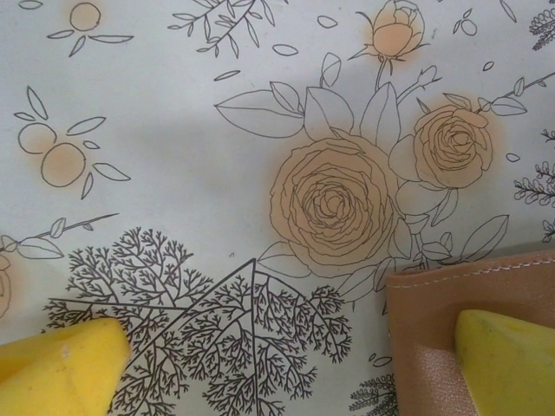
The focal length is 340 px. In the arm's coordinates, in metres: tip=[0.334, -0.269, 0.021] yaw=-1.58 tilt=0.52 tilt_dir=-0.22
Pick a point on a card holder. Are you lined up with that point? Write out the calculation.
Card holder: pixel (429, 316)
Spot straight below the gripper: (284, 326)
Error right in the image: about 0.041 m
Error up in the image: about 0.003 m
Image right, in the arm's axes = (cos(yaw), sin(yaw)) = (cos(-1.58), sin(-1.58)) = (-0.009, -1.000)
Image up, in the arm's axes = (-sin(yaw), cos(yaw)) = (1.000, -0.009)
Move = error right * image right + error up * image up = 0.041 * (-0.009, -1.000) + 0.003 * (1.000, -0.009) = (0.003, -0.041) m
Target = tip + move = (0.334, -0.269) + (0.003, -0.041) = (0.337, -0.310) m
Length of the move = sqrt(0.003^2 + (-0.041)^2) = 0.041 m
Lined up (within 0.02 m)? 0.041 >= 0.02, so no
